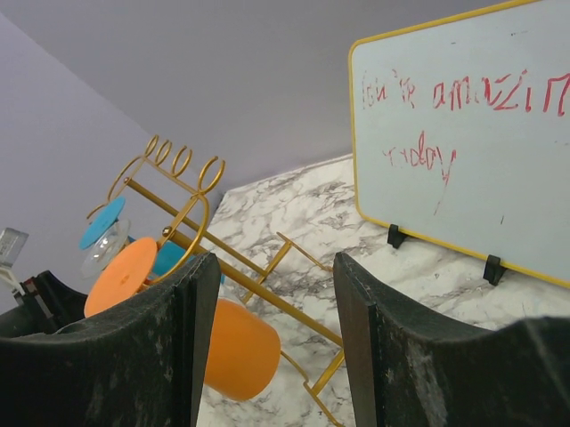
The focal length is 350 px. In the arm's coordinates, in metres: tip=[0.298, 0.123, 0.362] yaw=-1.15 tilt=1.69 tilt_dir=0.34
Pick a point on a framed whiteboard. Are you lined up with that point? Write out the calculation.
Framed whiteboard: at (463, 133)
Spot straight below the gripper: below the image
Error right in the image ≈ 0.122 m
Error up in the image ≈ 0.270 m
Image right, in the arm's axes = (cos(yaw), sin(yaw)) = (cos(-1.15), sin(-1.15)) = (0.408, -0.913)
Image up, in the arm's axes = (-sin(yaw), cos(yaw)) = (0.913, 0.408)
Move = error right × image right + error up × image up = 0.122 × (0.408, -0.913) + 0.270 × (0.913, 0.408) = (0.296, -0.001) m
New position = tip + move = (0.298, 0.123) + (0.296, -0.001) = (0.594, 0.122) m
Length of the move = √(0.296² + (-0.001)²) = 0.296 m
Lined up (within 0.02 m)? 0.296 ≥ 0.02, so no
